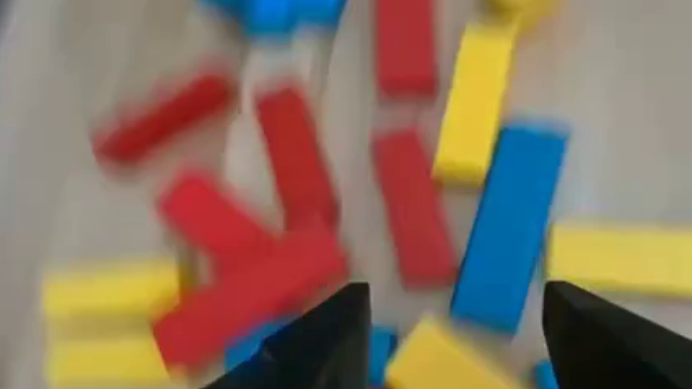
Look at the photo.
Question: Please report the distance between the lens and the yellow bar at (122, 290).
A: 11.3 cm
B: 2.4 cm
C: 24.6 cm
D: 5.2 cm
Answer: C

Question: Could you tell me whether the yellow bar at (122, 290) would fit into a gap 5 cm wide?
A: Yes
B: No
Answer: A

